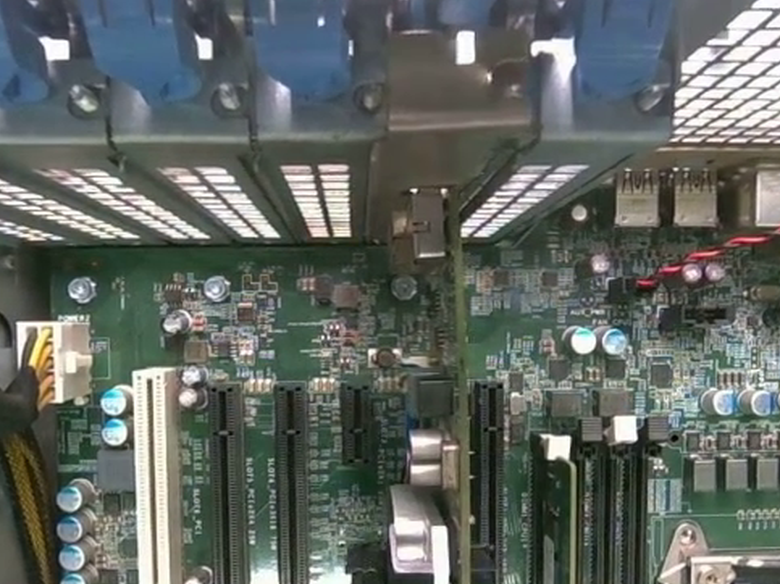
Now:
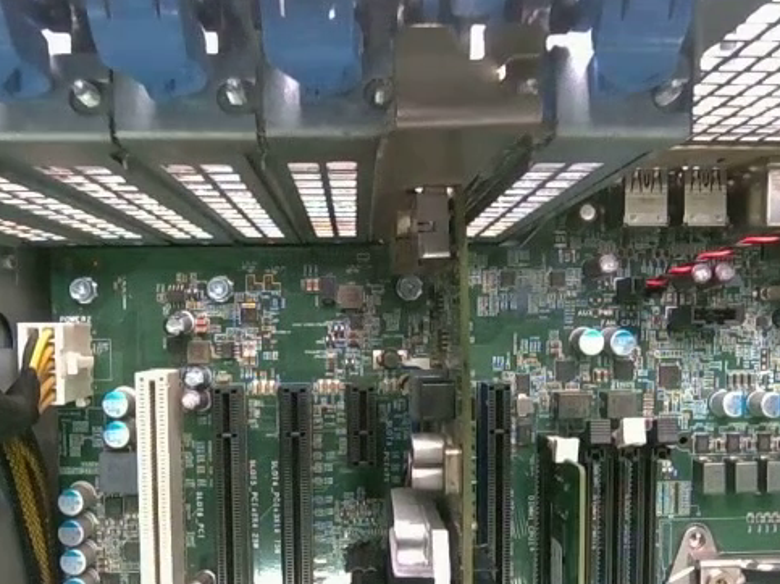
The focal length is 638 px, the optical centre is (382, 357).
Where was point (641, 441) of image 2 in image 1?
[633, 439]
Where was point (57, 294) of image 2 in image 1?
[56, 294]
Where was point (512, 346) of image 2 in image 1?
[505, 345]
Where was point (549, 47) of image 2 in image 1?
[535, 53]
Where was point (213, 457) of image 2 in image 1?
[210, 454]
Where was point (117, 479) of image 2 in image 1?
[115, 477]
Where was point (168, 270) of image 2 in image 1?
[166, 270]
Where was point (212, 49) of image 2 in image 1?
[205, 55]
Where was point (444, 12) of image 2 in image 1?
[431, 19]
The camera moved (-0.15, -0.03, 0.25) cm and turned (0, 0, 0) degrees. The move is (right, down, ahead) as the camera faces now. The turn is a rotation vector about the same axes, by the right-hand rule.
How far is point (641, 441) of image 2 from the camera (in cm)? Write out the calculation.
Same point in image 1: (633, 439)
Lens distortion: small
Corrected for the turn = (633, 439) rotated by (0, 0, 0) degrees = (633, 439)
Shift in x = 633 - 641 = -8 px, too small to triangulate
Depth by eye ≈ 18.5 cm
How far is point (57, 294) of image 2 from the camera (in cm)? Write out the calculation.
Same point in image 1: (56, 294)
Lens distortion: small
Corrected for the turn = (56, 294) rotated by (0, 0, 0) degrees = (56, 294)
Shift in x = 56 - 57 = -1 px, too small to triangulate
Depth by eye ≈ 19.7 cm
